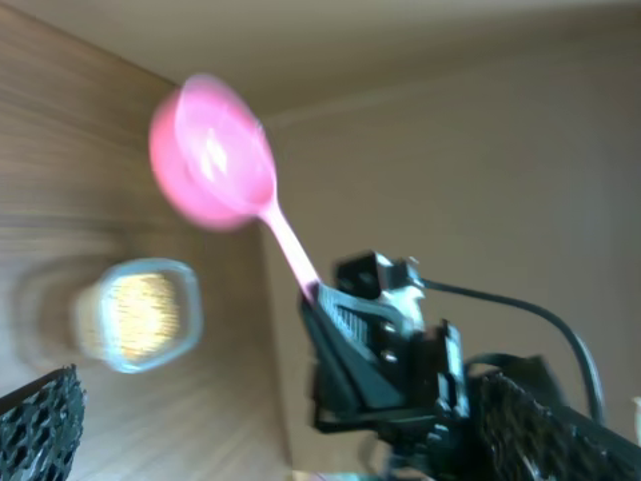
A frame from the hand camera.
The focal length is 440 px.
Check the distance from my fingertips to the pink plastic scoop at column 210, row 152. approx 151 millimetres
